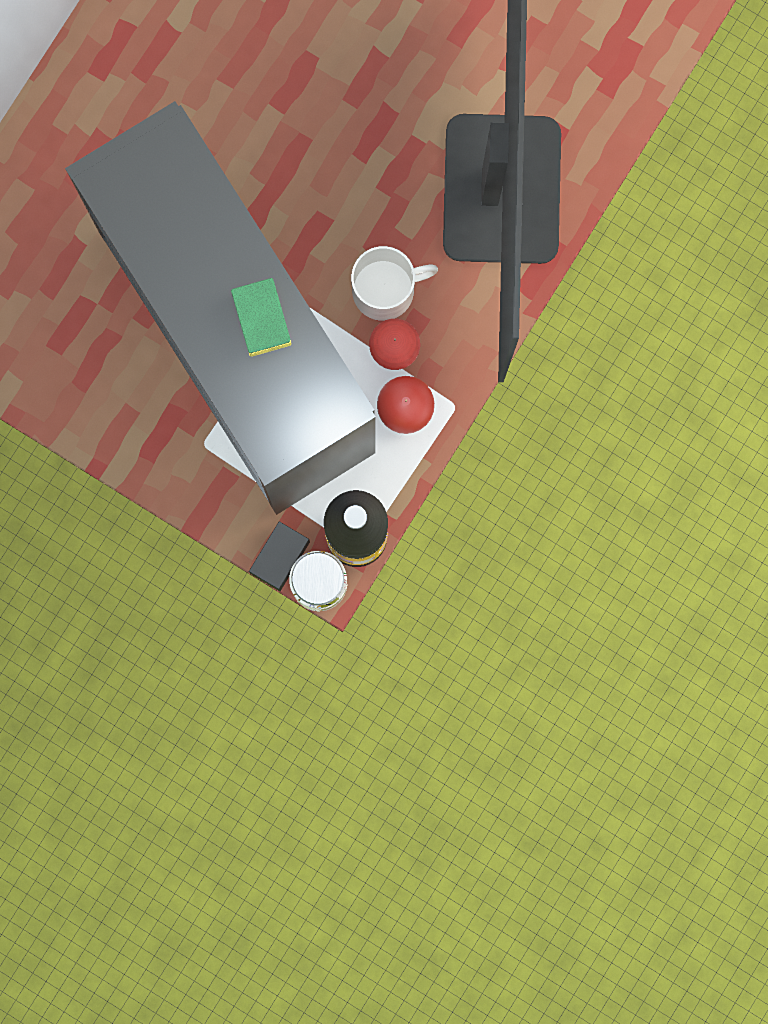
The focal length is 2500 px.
Query: The sponge at (261, 317) is how far from the camera (feet)?
Result: 10.6
Query: For the log: distance between the sponge at (261, 317) and the mug at (386, 282) (feet)?
Result: 1.6
Query: Measure how far the box at (279, 556) and the point at (335, 527) are from each other. Report lengths in feet.
Result: 0.7
